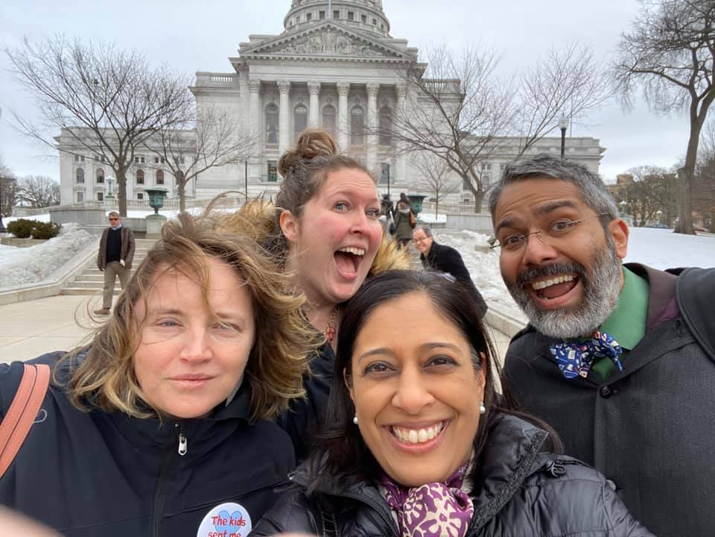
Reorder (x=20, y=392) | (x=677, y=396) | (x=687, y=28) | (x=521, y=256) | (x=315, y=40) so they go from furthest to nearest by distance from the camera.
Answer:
1. (x=315, y=40)
2. (x=687, y=28)
3. (x=521, y=256)
4. (x=677, y=396)
5. (x=20, y=392)

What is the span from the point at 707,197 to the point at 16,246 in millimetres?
44648

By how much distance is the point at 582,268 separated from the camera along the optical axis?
2.17 metres

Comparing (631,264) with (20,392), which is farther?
(631,264)

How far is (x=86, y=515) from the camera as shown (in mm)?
1555

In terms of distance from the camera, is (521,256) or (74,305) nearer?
(521,256)

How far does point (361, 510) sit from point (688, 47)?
27799mm

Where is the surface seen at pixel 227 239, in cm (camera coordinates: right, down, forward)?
(-57, -13, 203)

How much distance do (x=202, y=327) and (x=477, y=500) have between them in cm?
114

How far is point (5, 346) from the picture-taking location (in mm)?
7539

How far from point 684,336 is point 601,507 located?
916mm

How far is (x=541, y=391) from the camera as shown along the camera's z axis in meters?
2.25

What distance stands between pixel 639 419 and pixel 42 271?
1757 centimetres

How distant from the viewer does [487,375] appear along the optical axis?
6.17 feet

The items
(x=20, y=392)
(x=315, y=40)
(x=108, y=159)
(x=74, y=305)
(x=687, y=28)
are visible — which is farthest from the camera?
(x=315, y=40)

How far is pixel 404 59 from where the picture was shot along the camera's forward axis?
55781 millimetres

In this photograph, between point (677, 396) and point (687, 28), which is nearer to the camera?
point (677, 396)

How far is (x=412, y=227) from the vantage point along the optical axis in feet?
50.1

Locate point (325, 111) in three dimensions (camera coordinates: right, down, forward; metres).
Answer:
(-4.09, -20.25, 59.72)

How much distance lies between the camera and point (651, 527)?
1.88 meters

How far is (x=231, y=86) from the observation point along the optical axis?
57438 millimetres

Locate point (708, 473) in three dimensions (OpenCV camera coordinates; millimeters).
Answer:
(1350, 786, 1777)

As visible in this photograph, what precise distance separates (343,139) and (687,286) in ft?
156
